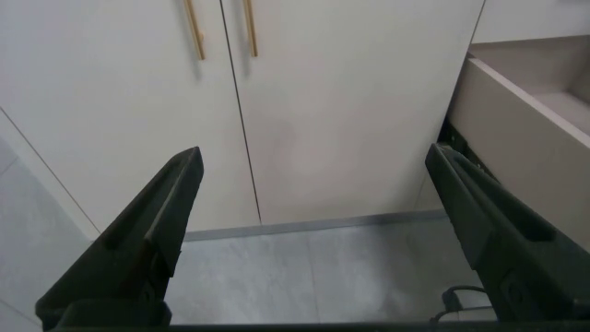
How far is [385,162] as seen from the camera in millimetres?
707

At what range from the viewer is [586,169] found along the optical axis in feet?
1.22

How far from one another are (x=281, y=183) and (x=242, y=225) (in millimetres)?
185

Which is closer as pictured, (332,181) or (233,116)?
(233,116)

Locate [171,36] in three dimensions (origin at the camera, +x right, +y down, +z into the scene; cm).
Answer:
(-19.4, -20.7, 46.9)

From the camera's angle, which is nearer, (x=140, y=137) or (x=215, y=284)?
(x=140, y=137)

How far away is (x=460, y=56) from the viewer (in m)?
0.54

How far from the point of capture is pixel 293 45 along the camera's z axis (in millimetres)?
499

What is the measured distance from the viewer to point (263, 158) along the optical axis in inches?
25.99

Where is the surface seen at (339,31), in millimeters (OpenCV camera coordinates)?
(73, -223, 492)

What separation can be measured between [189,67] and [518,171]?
570 millimetres

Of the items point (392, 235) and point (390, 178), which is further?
point (392, 235)

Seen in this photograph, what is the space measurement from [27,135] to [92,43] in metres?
0.24

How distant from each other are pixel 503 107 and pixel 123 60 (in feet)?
2.08

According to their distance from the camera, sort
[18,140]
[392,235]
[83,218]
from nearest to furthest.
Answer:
[18,140], [83,218], [392,235]

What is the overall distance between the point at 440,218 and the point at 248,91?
0.74 m

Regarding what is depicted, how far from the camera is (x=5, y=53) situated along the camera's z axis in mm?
455

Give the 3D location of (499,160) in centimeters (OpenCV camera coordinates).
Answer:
(35.8, -1.2, 52.1)

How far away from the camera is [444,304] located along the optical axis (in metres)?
0.76

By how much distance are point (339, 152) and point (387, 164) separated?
13.0cm

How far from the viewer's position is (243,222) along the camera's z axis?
0.80 metres

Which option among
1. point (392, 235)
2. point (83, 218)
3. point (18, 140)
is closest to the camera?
point (18, 140)

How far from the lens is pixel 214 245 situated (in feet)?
2.99
